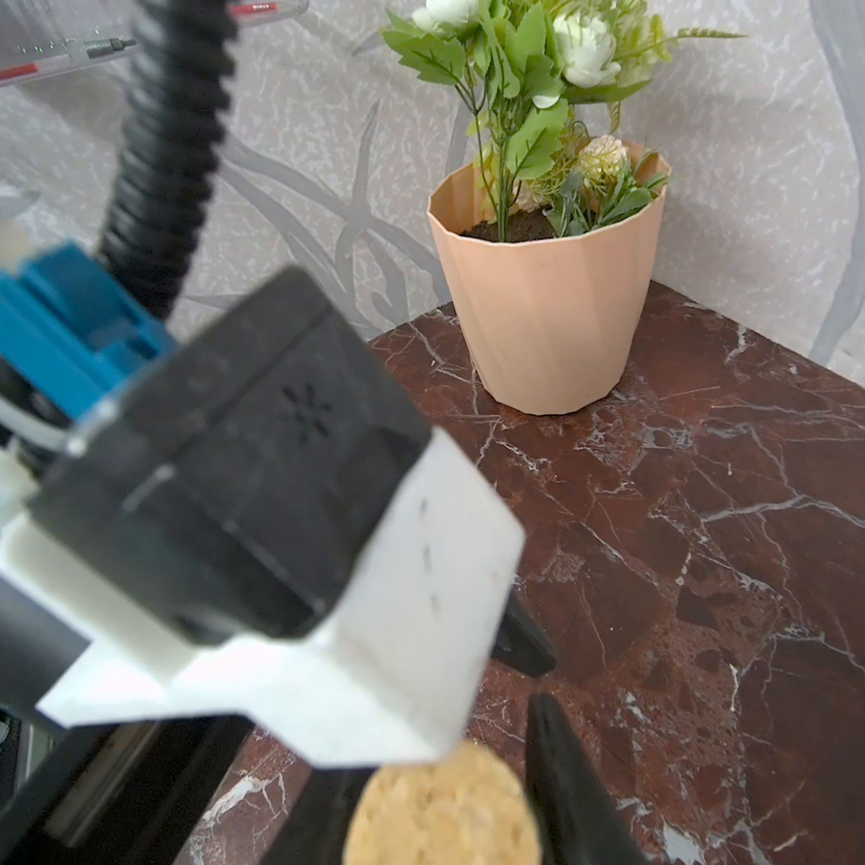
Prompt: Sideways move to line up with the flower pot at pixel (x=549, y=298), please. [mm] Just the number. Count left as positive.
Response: -74

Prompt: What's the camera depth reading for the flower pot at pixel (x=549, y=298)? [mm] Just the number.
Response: 376

